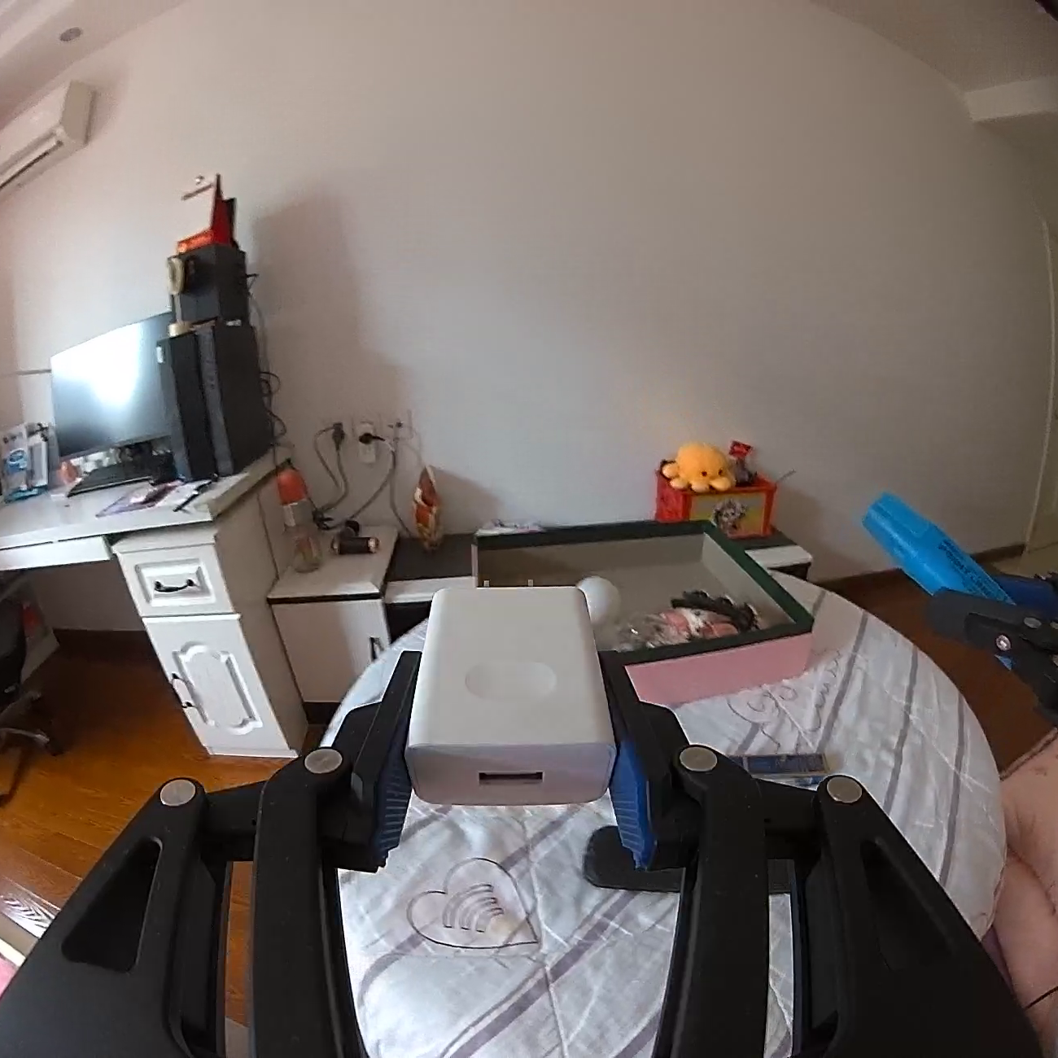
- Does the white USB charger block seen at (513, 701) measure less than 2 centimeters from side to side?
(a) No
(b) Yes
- (a)
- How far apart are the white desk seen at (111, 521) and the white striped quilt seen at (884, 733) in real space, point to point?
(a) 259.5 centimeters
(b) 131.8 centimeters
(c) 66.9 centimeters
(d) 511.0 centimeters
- (b)
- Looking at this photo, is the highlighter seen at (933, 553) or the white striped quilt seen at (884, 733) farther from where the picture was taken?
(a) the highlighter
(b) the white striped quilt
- (b)
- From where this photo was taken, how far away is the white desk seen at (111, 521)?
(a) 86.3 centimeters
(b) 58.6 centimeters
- (a)
